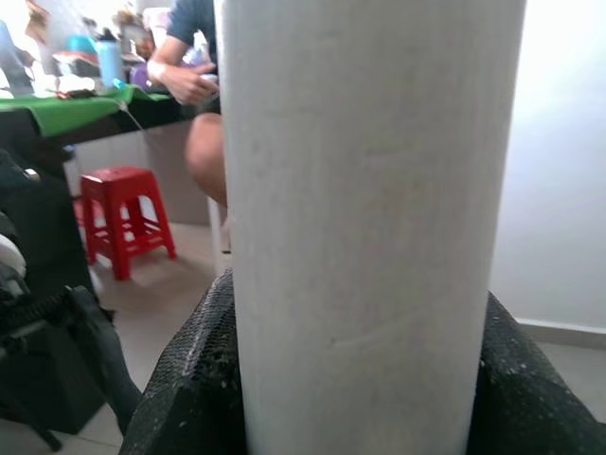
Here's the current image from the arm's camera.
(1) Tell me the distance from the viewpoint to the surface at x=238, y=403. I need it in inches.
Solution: About 2.4 inches.
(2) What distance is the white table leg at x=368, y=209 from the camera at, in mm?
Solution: 52 millimeters or so.
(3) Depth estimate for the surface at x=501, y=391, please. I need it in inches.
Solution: I'd say 2.3 inches.
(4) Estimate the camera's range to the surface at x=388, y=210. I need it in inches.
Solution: I'd say 2.0 inches.
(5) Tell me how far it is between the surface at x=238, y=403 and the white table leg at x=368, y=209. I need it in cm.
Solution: Just about 3.7 centimeters.
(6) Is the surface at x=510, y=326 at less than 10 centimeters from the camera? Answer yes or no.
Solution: yes
